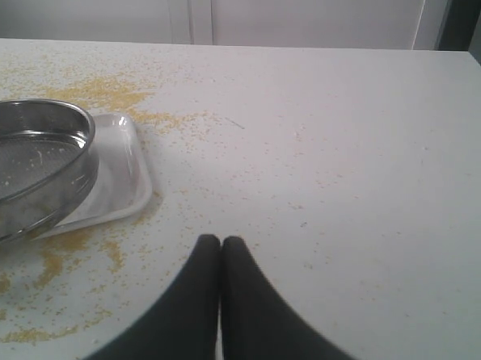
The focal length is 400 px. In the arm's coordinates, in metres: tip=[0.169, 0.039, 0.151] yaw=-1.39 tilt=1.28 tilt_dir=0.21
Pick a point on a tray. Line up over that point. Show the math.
Tray: at (125, 170)
Going straight down, the gripper lands: below the image
Gap right in the image ≈ -0.113 m
Gap up in the image ≈ 0.253 m
Image right, in the arm's axes = (cos(yaw), sin(yaw)) = (cos(-1.39), sin(-1.39)) = (0.180, -0.984)
Image up, in the arm's axes = (-sin(yaw), cos(yaw)) = (0.984, 0.180)
Move = gap right · image right + gap up · image up = -0.113 · (0.180, -0.984) + 0.253 · (0.984, 0.180) = (0.229, 0.157) m
Goal = tip + move = (0.169, 0.039) + (0.229, 0.157) = (0.398, 0.196) m
Distance to move = √(0.229² + 0.157²) = 0.278 m
Lined up before moving (within 0.02 m)? 0.278 ≥ 0.02, so no
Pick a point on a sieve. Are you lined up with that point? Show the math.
Sieve: at (20, 162)
Going straight down, the gripper lands: below the image
Gap right in the image ≈ -0.226 m
Gap up in the image ≈ 0.266 m
Image right, in the arm's axes = (cos(yaw), sin(yaw)) = (cos(-1.39), sin(-1.39)) = (0.180, -0.984)
Image up, in the arm's axes = (-sin(yaw), cos(yaw)) = (0.984, 0.180)
Move = gap right · image right + gap up · image up = -0.226 · (0.180, -0.984) + 0.266 · (0.984, 0.180) = (0.221, 0.270) m
Goal = tip + move = (0.169, 0.039) + (0.221, 0.270) = (0.390, 0.309) m
Distance to move = √(0.221² + 0.270²) = 0.349 m
Lined up (within 0.02 m)? 0.349 ≥ 0.02, so no
